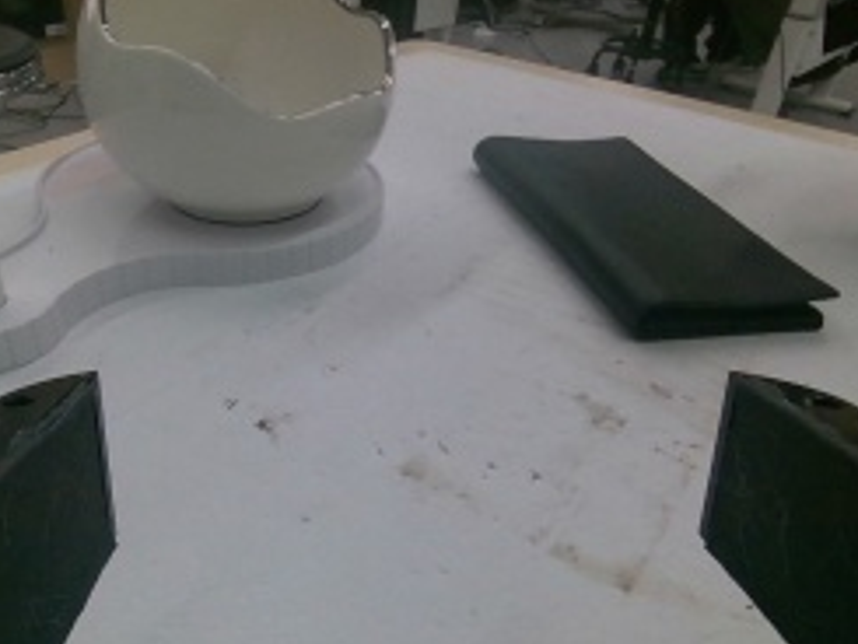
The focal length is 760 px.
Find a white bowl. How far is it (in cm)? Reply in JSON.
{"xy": [197, 120], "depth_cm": 28.6}
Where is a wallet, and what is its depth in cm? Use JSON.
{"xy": [677, 267], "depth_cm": 31.7}
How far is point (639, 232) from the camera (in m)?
0.342
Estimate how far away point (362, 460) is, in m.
0.240
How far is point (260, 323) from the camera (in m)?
0.299
